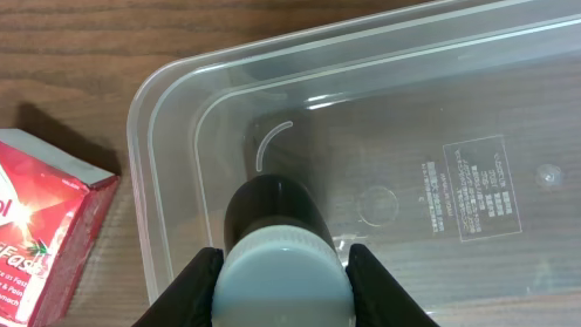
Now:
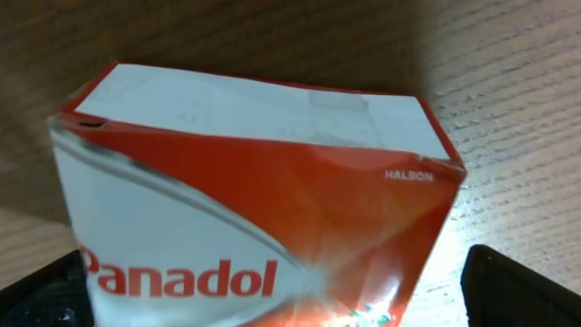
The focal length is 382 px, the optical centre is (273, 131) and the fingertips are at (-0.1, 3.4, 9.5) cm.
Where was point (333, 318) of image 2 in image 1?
[25, 241]
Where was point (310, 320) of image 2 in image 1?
[15, 238]
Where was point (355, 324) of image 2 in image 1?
[32, 248]
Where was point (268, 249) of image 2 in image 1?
[11, 194]
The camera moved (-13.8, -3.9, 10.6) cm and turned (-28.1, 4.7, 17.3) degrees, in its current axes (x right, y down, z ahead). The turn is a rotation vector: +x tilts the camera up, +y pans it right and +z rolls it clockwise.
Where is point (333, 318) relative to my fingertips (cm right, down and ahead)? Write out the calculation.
In image 1: (25, 241)
Lens distortion: small
Corrected for the turn = (25, 241) rotated by (28.1, -4.7, -17.3) degrees = (12, 127)
Disparity in x = 12 - 333 = -321 px
Pixels from centre = 12 - 273 = -261 px
Depth = (focal length * move right - pixels from centre * move ahead) / disparity = (382 * (-13.8) - (-261) * 10.6) / (-321) = (-5271.6 - (-2766.6)) / (-321) = -2505 / (-321) = 7.8 cm
Right of the camera = (x - centre x) * depth / focal length = (333 - 273) * 7.8 / 382 = 1.2 cm
Down from the camera = (y - centre y) * depth / focal length = (318 - 131) * 7.8 / 382 = 3.8 cm
From the fingertips = (right, down, depth) - fingertips = (1.2, 3.8, 7.8) - (-0.1, 3.4, 9.5) = (1.3, 0.4, -1.7) cm
Would closing now pinch that exact spot? yes
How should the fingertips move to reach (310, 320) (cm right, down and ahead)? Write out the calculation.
In image 1: (15, 238)
Lens distortion: small
Corrected for the turn = (15, 238) rotated by (28.1, -4.7, -17.3) degrees = (1, 127)
Disparity in x = 1 - 310 = -309 px
Pixels from centre = 1 - 273 = -272 px
Depth = (focal length * move right - pixels from centre * move ahead) / disparity = (382 * (-13.8) - (-272) * 10.6) / (-309) = (-5271.6 - (-2883.2)) / (-309) = -2388.4 / (-309) = 7.7 cm
Right of the camera = (x - centre x) * depth / focal length = (310 - 273) * 7.7 / 382 = 0.7 cm
Down from the camera = (y - centre y) * depth / focal length = (320 - 131) * 7.7 / 382 = 3.8 cm
From the fingertips = (right, down, depth) - fingertips = (0.7, 3.8, 7.7) - (-0.1, 3.4, 9.5) = (0.8, 0.4, -1.8) cm
Would closing now pinch that exact spot? yes
